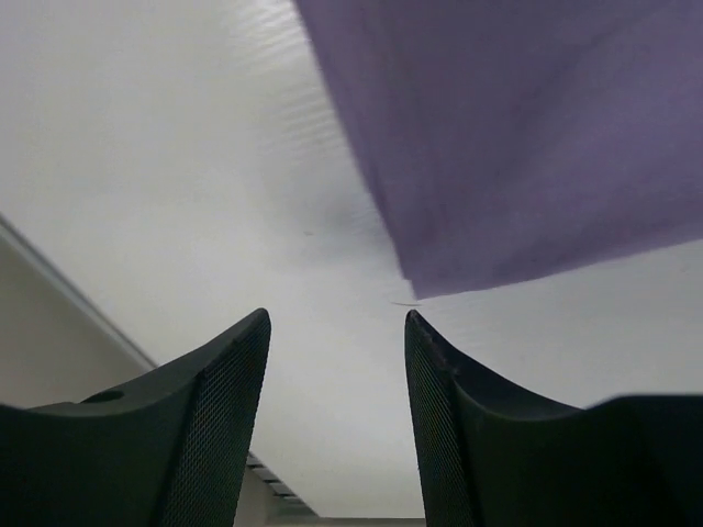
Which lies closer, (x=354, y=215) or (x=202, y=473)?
(x=202, y=473)

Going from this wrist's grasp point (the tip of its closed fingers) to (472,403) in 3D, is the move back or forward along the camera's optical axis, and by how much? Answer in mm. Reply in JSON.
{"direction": "back", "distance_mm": 79}

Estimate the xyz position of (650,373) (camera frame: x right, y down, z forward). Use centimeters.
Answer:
(14.6, 5.2, 20.9)

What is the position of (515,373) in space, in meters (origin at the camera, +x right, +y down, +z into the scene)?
(0.087, 0.056, 0.228)

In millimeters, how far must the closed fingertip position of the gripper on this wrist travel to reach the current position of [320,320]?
82

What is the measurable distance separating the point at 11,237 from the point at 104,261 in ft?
0.19

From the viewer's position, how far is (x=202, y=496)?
0.272 ft

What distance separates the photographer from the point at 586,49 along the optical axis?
0.421ft

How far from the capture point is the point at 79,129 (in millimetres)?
182

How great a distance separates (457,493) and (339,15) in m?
0.14

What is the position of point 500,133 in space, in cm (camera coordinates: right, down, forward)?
(5.2, -4.7, 14.9)

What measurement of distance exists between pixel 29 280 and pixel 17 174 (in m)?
0.08

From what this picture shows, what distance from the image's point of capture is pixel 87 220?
216 millimetres

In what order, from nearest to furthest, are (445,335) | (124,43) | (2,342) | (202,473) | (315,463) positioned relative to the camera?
(202,473) → (124,43) → (445,335) → (2,342) → (315,463)

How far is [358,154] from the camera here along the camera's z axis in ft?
0.54

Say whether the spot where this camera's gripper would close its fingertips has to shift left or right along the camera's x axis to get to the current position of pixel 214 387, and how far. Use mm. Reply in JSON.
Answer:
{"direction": "left", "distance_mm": 22}

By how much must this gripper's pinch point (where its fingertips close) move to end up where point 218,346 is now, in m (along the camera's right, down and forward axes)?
(-0.027, 0.003, -0.043)

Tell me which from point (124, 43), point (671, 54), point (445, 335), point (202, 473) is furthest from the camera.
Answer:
point (445, 335)

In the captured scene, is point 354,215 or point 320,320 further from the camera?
point 320,320

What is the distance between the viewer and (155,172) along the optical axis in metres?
0.19

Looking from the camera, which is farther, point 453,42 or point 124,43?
point 124,43

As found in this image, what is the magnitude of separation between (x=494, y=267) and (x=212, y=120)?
0.429 feet

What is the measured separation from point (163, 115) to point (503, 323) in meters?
0.17

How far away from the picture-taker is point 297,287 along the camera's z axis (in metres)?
0.22

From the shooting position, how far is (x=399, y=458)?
311 mm

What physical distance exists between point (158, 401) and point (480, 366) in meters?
0.07

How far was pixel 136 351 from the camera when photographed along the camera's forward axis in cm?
28.7
